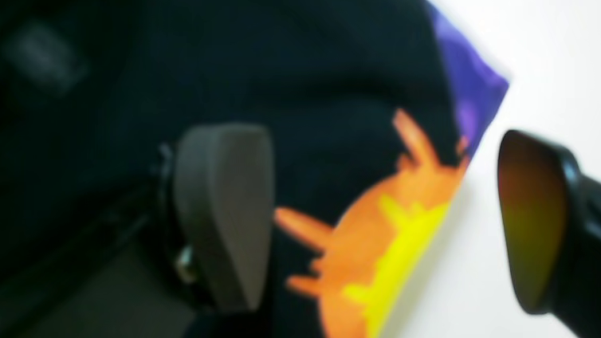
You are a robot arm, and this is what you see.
Comparing point (74, 119) and point (598, 253), the smaller distance from the camera belongs to point (598, 253).
Comparing point (160, 91) and point (280, 297), the smaller distance from the camera belongs to point (280, 297).
Comparing point (350, 261) and point (49, 146), the smaller distance from the camera belongs to point (350, 261).
The estimated depth of point (480, 170) from the camera is 21.4 centimetres.
The distance separating point (160, 91) and point (480, 170) is roughly 15.1 centimetres.
The segment joining point (74, 119) and point (350, 261) has a length of 12.3 centimetres.
